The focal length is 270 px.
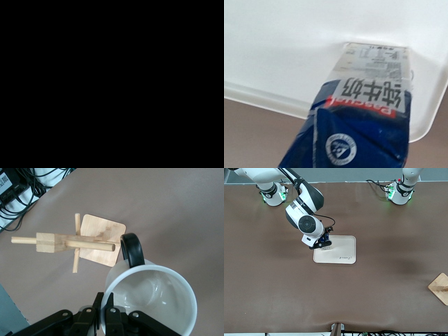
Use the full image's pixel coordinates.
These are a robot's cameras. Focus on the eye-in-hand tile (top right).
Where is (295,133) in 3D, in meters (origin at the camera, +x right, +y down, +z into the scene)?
(-0.055, 0.069, 0.378)

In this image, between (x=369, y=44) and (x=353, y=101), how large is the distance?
0.14 meters

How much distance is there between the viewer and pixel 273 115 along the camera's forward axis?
14.69 inches

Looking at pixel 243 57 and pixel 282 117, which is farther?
pixel 282 117

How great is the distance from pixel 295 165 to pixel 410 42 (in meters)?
0.20

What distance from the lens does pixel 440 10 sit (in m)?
0.27

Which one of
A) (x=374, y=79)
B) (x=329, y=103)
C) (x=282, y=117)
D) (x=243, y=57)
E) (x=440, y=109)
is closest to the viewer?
(x=329, y=103)

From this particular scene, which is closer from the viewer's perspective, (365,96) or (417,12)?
(365,96)

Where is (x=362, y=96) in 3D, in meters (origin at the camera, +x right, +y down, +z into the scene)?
(0.018, 0.008, 0.183)

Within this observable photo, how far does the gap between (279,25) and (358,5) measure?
0.09 m

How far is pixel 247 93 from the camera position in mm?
363

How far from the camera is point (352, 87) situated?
19.7 centimetres

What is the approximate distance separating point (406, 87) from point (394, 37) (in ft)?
0.33

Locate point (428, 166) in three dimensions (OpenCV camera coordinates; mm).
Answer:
(130, 116, 358)

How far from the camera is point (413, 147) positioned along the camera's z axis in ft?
1.15

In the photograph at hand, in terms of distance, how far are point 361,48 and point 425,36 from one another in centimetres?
7.0

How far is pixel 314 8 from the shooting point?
0.30m

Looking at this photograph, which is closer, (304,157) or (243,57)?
(304,157)

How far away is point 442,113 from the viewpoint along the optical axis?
1.052 ft

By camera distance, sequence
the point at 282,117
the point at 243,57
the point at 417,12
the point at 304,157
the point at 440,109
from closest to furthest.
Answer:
1. the point at 304,157
2. the point at 417,12
3. the point at 440,109
4. the point at 243,57
5. the point at 282,117

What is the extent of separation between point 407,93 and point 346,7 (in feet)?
0.44

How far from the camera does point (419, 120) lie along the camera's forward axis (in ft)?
1.06

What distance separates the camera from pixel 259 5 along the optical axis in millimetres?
312
